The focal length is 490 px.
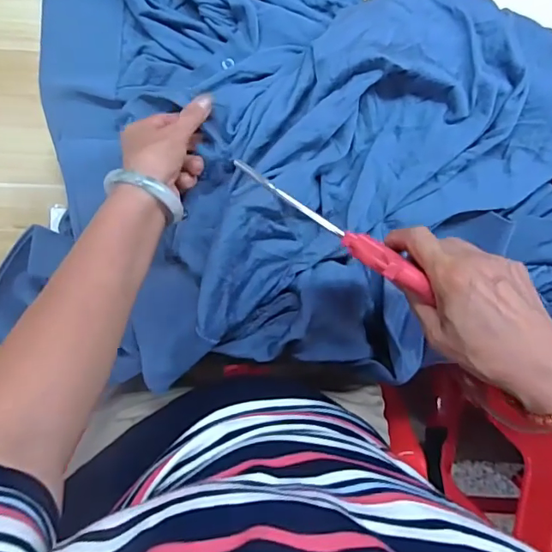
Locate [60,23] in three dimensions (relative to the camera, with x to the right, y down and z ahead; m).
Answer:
(-0.223, -0.262, 0.470)

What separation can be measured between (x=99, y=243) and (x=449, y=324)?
0.260m

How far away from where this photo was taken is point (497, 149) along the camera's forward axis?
1.609 feet

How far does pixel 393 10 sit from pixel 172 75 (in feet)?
0.769

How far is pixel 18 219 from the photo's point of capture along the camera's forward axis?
0.526 meters

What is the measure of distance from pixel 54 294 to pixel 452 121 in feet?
1.257

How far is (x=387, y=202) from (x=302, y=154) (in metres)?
0.097

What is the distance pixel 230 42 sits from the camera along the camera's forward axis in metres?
0.481

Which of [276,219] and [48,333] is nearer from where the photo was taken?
[48,333]

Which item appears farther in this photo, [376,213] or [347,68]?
[376,213]

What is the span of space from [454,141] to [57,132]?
0.407 m

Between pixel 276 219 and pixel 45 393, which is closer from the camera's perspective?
pixel 45 393

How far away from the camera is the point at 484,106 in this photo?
1.503 feet

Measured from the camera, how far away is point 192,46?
48.5cm

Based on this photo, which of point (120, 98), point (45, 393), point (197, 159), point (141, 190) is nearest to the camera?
point (45, 393)

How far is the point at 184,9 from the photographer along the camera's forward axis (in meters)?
0.482

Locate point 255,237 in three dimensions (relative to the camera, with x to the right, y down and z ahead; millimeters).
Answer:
(-19, -39, 452)

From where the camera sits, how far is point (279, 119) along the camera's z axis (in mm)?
453

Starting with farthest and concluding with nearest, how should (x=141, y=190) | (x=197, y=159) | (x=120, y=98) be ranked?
1. (x=120, y=98)
2. (x=197, y=159)
3. (x=141, y=190)

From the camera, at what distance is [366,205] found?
47.7cm

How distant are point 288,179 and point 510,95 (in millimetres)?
236

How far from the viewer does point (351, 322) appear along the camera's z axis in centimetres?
47.8

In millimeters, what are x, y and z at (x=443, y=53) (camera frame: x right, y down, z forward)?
(162, -216, 444)
